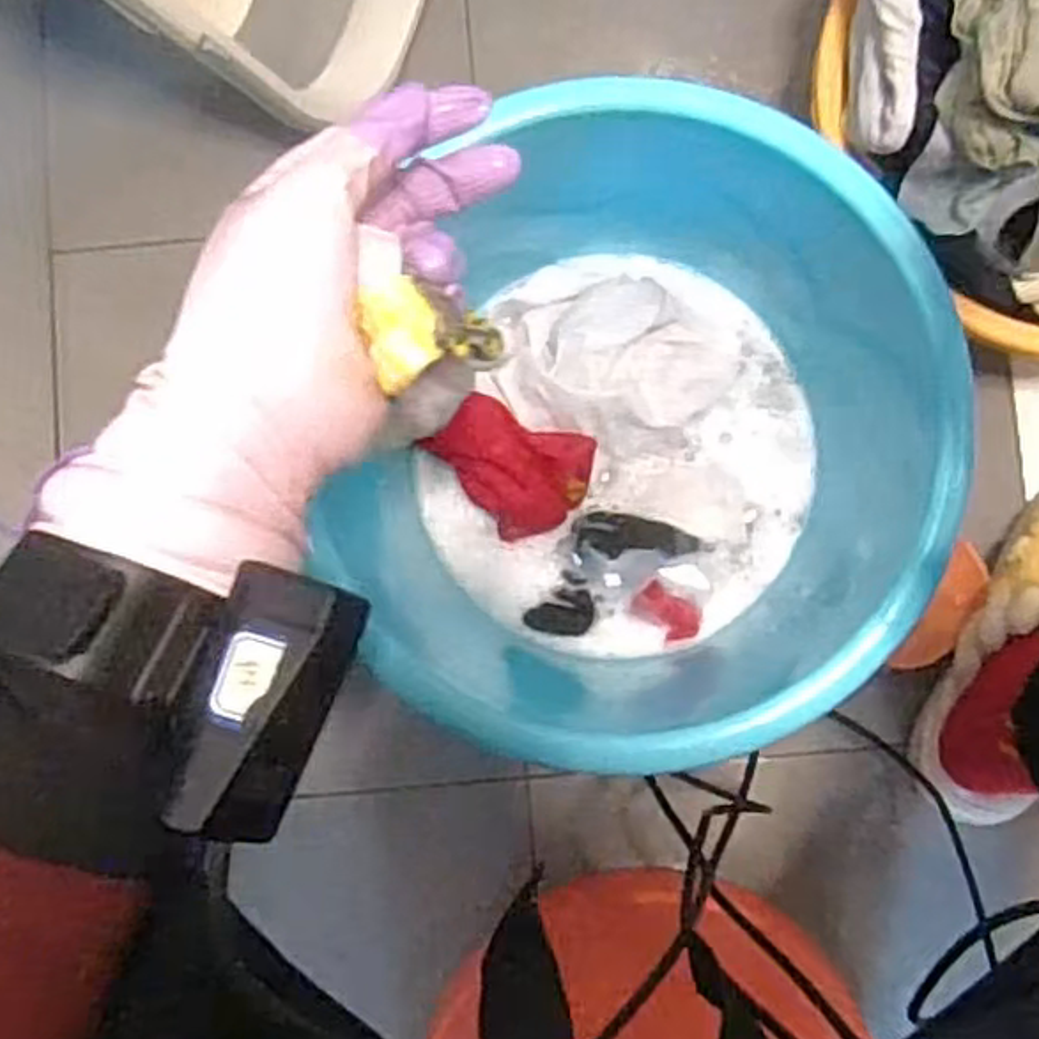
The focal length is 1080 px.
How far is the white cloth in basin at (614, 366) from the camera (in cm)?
64.7
